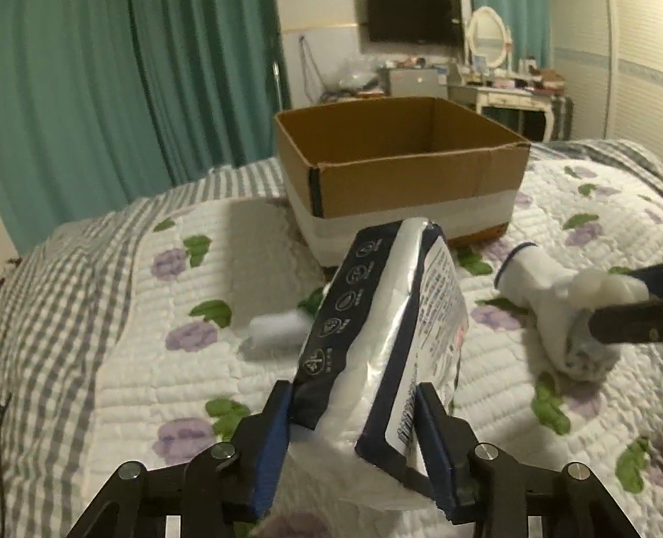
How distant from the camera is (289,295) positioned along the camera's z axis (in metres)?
0.283

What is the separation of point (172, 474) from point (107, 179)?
1.475 meters

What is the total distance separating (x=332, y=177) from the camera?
214 mm

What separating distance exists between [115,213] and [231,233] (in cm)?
36.5

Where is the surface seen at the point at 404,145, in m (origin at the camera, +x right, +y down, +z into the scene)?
(0.097, -0.171, 0.412)

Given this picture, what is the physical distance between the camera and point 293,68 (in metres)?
1.833

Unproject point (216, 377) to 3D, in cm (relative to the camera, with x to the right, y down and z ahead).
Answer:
(-8.4, 7.6, 21.4)

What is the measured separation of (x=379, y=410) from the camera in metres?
0.089

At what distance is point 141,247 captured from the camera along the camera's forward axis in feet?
1.099

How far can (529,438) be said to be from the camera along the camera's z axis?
5.68 inches

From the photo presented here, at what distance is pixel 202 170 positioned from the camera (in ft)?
6.764

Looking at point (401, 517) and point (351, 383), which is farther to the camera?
point (401, 517)

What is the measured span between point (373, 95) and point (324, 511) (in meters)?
1.916

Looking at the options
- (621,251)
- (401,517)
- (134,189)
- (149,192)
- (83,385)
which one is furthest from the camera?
(149,192)

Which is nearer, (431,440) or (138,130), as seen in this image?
(431,440)

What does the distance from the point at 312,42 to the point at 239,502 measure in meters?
2.305

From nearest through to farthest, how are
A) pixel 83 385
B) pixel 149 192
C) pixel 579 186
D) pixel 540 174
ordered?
pixel 83 385 → pixel 579 186 → pixel 540 174 → pixel 149 192

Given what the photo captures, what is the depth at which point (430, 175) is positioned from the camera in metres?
0.231

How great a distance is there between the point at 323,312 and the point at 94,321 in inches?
10.69

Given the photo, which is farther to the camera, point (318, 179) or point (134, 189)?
point (134, 189)

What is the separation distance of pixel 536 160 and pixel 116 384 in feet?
2.110

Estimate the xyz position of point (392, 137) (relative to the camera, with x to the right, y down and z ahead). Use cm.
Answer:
(7.7, -17.7, 39.9)

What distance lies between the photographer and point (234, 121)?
1.950 m
